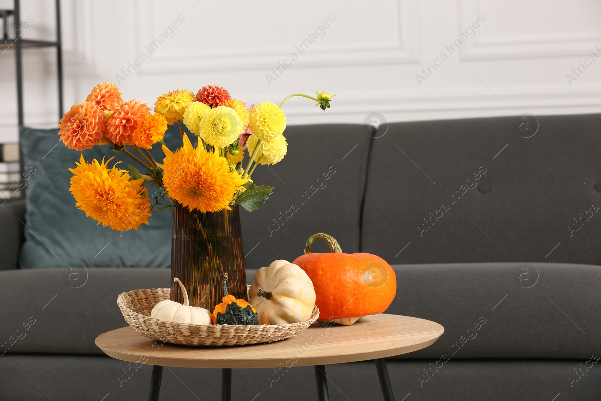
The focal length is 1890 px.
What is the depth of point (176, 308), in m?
3.036
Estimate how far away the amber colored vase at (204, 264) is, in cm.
310.3
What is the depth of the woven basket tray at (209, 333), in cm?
302.4
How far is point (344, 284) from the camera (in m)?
3.222
